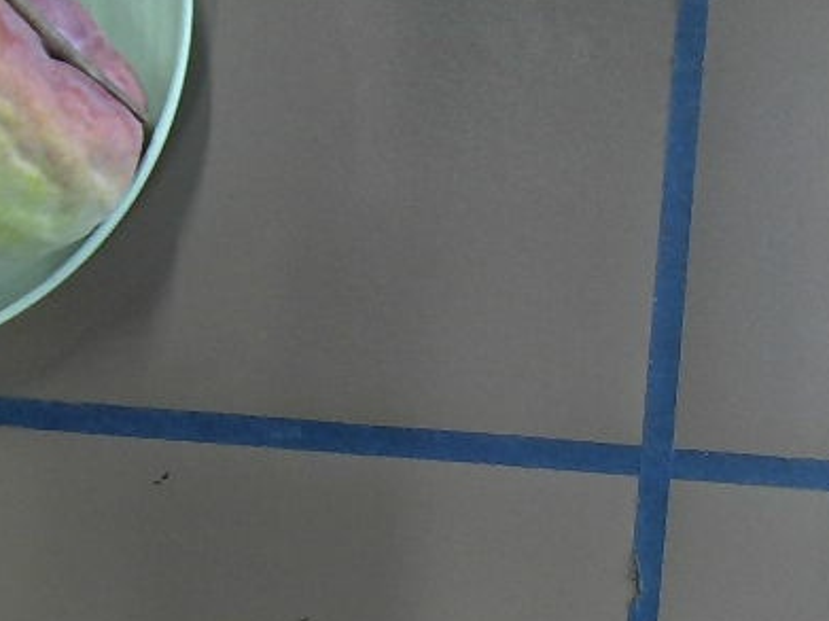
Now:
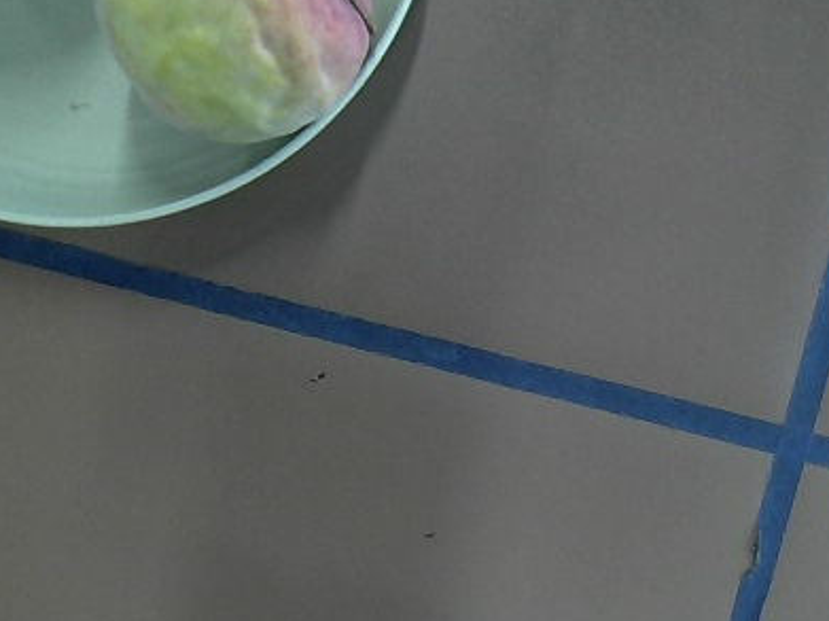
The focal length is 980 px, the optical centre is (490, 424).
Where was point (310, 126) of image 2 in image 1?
[99, 227]
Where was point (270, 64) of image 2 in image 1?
[35, 175]
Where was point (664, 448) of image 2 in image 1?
[527, 489]
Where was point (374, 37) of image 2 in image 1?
[148, 126]
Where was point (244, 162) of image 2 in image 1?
[41, 274]
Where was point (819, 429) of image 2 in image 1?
[678, 443]
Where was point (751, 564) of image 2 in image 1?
[635, 592]
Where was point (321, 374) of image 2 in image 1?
[165, 474]
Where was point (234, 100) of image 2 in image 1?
[3, 217]
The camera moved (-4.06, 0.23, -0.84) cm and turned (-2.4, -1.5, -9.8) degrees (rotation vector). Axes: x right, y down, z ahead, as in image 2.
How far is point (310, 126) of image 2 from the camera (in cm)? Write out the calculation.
Same point in image 1: (99, 227)
Lens distortion: small
Corrected for the turn = (99, 227) rotated by (2.4, 1.5, 9.8) degrees = (167, 124)
Shift in x = 167 − 310 = -143 px
Pixels from centre = 167 − 490 = -323 px
Depth = (focal length × move right − pixels from centre × move ahead) / shift = (980 × (-4.06) − (-323) × (-0.84)) / (-143) = (-3978.8 − 271.32) / (-143) = -4250.12 / (-143) = 29.7 cm
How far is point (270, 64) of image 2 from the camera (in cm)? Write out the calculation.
Same point in image 1: (35, 175)
Lens distortion: small
Corrected for the turn = (35, 175) rotated by (2.4, 1.5, 9.8) degrees = (112, 62)
Shift in x = 112 − 270 = -158 px
Pixels from centre = 112 − 490 = -378 px
Depth = (focal length × move right − pixels from centre × move ahead) / shift = (980 × (-4.06) − (-378) × (-0.84)) / (-158) = (-3978.8 − 317.52) / (-158) = -4296.32 / (-158) = 27.2 cm
